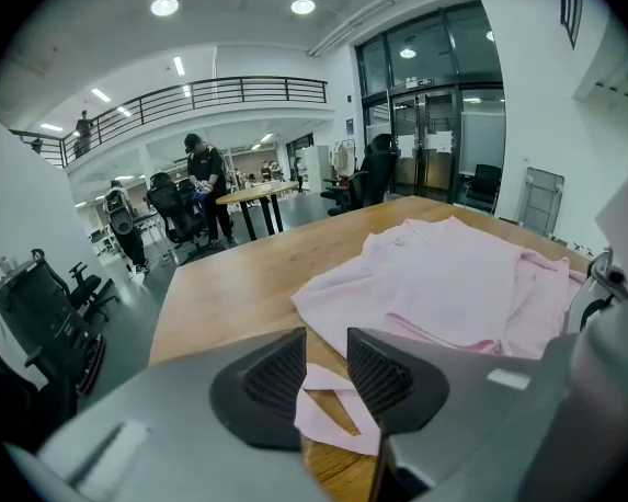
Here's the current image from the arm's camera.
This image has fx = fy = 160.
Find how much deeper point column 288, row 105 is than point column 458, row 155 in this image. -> 4.5 feet.
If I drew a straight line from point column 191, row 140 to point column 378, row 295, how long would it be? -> 8.4 feet.
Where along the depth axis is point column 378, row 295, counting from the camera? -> 0.7 feet.
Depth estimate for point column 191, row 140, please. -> 5.1 feet.
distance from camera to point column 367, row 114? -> 12.4 feet.
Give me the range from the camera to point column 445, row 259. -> 0.9 feet.
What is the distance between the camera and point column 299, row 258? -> 1.2 feet.
